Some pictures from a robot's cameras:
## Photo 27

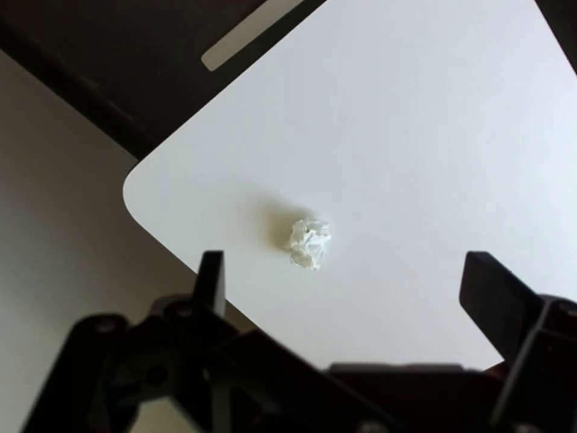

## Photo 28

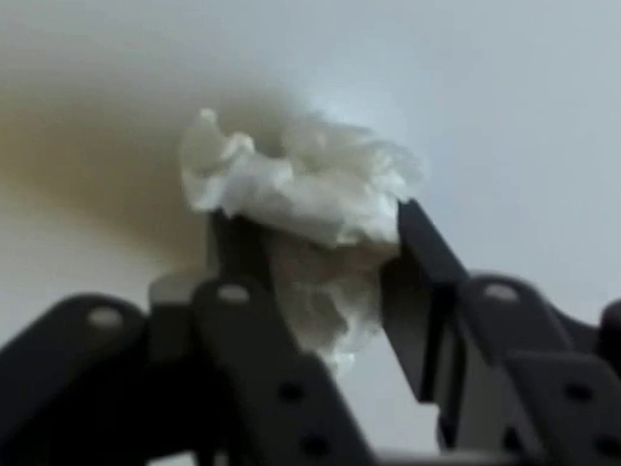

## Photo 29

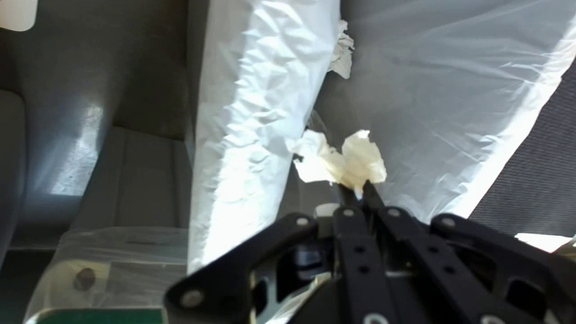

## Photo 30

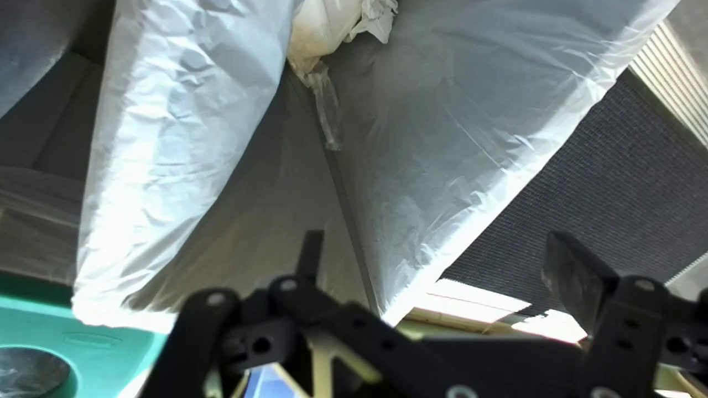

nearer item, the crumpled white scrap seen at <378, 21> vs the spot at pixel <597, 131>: The crumpled white scrap seen at <378, 21>
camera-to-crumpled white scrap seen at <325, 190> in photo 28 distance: 15.5 cm
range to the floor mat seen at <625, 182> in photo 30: 180.3 cm
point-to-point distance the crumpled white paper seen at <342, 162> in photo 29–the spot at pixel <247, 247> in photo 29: 7.3 cm
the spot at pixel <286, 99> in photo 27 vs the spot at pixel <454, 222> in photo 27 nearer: The spot at pixel <286, 99> in photo 27
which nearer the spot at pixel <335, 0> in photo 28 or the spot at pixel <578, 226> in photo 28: The spot at pixel <335, 0> in photo 28
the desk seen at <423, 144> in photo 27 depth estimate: 36.8 cm
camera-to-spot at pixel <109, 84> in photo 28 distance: 15.6 cm
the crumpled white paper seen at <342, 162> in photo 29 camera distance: 16.0 cm
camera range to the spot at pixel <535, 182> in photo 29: 213.4 cm
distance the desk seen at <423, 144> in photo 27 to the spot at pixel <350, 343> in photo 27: 22.5 cm
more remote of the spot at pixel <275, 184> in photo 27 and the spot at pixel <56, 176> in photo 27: The spot at pixel <56, 176> in photo 27
